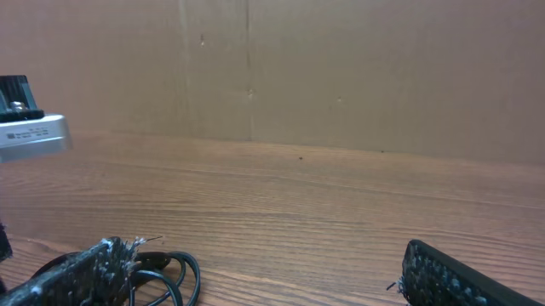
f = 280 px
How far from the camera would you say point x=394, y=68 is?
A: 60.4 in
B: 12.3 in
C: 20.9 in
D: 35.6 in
C
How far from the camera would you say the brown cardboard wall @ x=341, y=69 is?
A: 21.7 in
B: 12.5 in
A
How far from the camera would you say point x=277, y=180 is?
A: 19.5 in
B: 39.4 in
A
